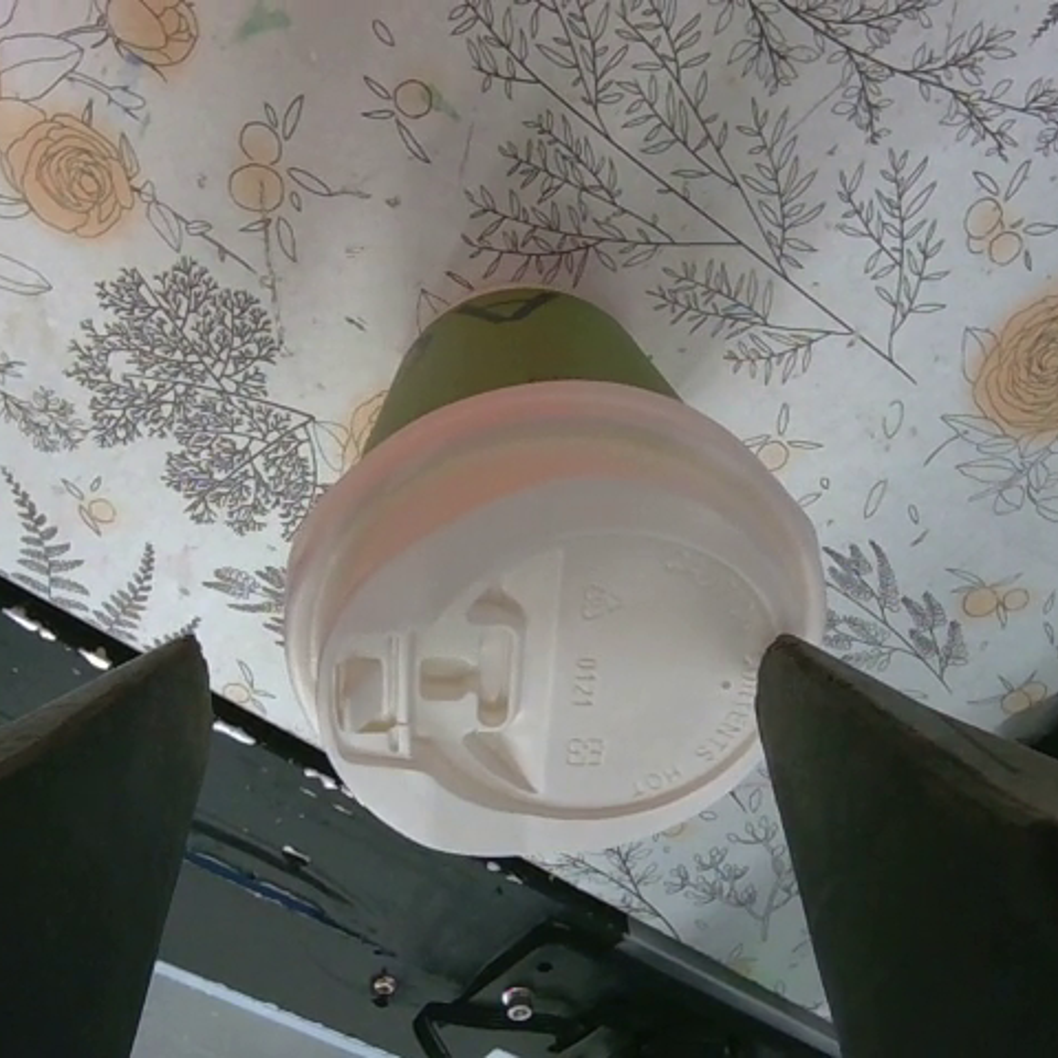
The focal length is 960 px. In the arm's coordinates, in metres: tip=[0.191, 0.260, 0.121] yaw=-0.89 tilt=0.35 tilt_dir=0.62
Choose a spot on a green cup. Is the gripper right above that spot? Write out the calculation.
Green cup: at (521, 336)
Going straight down, the gripper lands at: (482, 657)
Error right in the picture ~ 0.010 m
Error up in the picture ~ 0.024 m
Picture right, in the arm's axes = (cos(yaw), sin(yaw)) = (cos(-0.89), sin(-0.89)) = (0.629, -0.777)
Picture up, in the arm's axes = (-sin(yaw), cos(yaw)) = (0.777, 0.629)
Move = error right * picture right + error up * picture up = 0.010 * (0.629, -0.777) + 0.024 * (0.777, 0.629) = (0.025, 0.007) m
Target = tip + move = (0.191, 0.260) + (0.025, 0.007) = (0.216, 0.267) m
Length of the move = sqrt(0.025**2 + 0.007**2) = 0.026 m
Lined up (within 0.02 m)? 0.026 >= 0.02, so no
